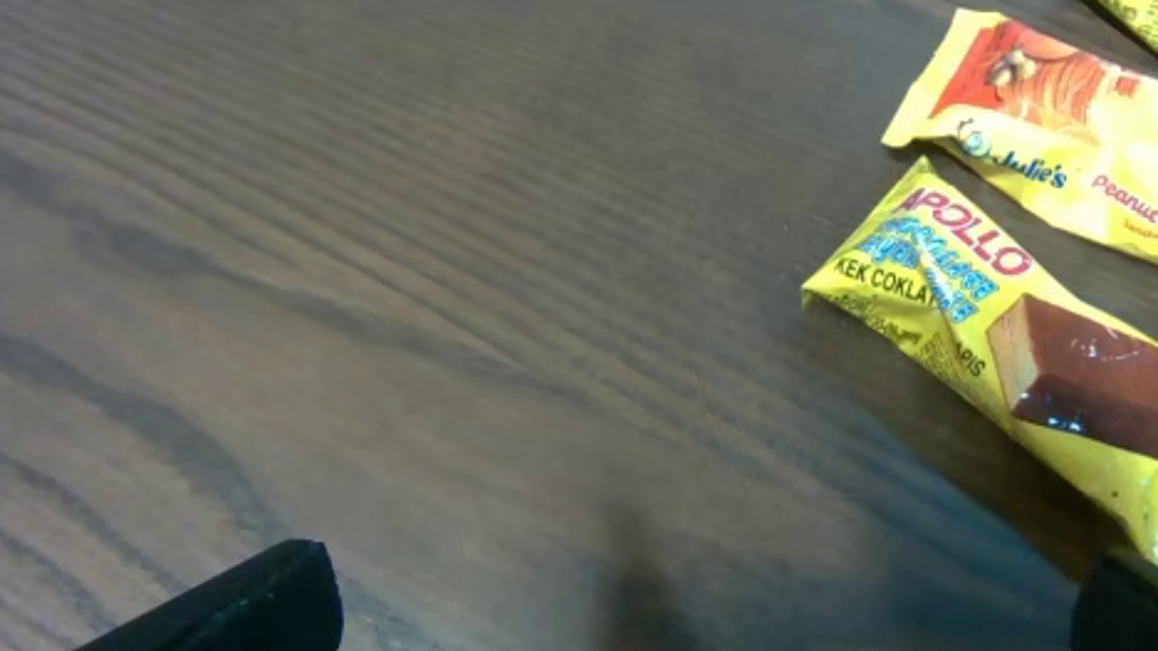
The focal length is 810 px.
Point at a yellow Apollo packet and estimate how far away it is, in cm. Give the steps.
Position in the image: (1099, 399)
Endpoints: (1003, 428), (1092, 309)
Size in pixels = sqrt((1092 - 1003)^2 + (428 - 309)^2) = 149 px
True size ≈ 3.4 cm
Depth = focal length * true size / size in pixels = 810 * 3.4 / 149 = 18.5 cm
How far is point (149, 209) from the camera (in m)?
0.234
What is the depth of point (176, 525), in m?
0.187
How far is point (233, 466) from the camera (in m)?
0.194
